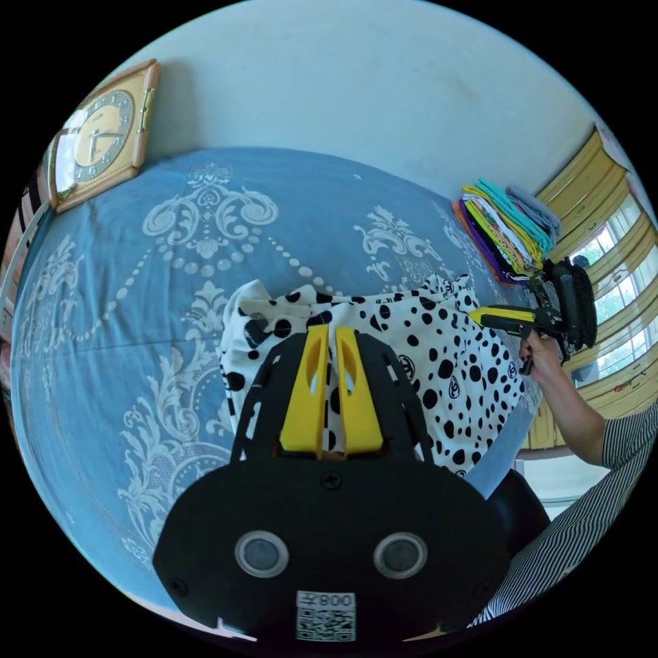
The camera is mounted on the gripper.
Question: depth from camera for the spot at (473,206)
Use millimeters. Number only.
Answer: 587

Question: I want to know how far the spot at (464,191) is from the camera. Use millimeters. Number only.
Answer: 597

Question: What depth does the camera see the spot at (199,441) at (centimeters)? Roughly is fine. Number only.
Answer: 17

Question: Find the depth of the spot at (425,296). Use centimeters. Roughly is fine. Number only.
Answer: 37

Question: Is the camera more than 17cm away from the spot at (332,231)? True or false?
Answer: True

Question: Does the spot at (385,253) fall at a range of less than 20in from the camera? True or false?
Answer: True

